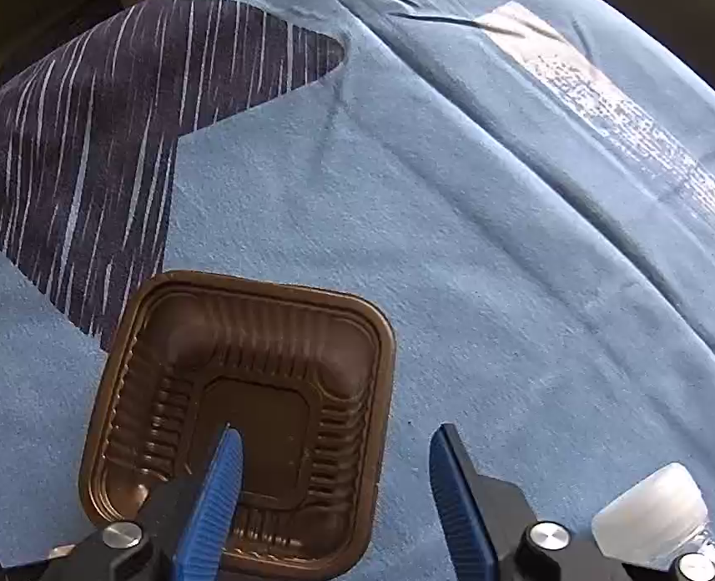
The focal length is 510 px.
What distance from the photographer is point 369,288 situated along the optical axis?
6.27 inches

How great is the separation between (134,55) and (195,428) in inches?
5.72

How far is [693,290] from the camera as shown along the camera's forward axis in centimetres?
17.1

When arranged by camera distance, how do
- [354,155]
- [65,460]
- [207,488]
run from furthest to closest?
[354,155] > [65,460] > [207,488]

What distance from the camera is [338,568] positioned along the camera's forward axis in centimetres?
9.9

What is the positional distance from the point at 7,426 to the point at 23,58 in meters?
1.61

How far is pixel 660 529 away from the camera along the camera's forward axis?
0.10 m

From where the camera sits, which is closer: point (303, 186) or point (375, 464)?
point (375, 464)

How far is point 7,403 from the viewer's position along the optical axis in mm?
132

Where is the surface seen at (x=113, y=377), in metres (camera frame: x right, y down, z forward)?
(-0.059, 0.021, 0.114)

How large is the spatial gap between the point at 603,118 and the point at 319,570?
212 millimetres

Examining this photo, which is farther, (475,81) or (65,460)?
(475,81)

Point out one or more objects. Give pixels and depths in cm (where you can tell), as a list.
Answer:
- clear plastic bottle (663,517)
- brown plastic tray (242,421)
- blue-clothed desk (505,268): 16.7 cm

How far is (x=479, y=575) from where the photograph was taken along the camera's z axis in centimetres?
7.3

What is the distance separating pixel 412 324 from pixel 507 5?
18.0cm

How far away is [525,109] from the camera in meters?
0.20

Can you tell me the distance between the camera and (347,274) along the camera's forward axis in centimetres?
16.1

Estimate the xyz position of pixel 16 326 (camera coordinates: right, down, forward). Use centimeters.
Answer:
(-11.2, 1.1, 14.2)
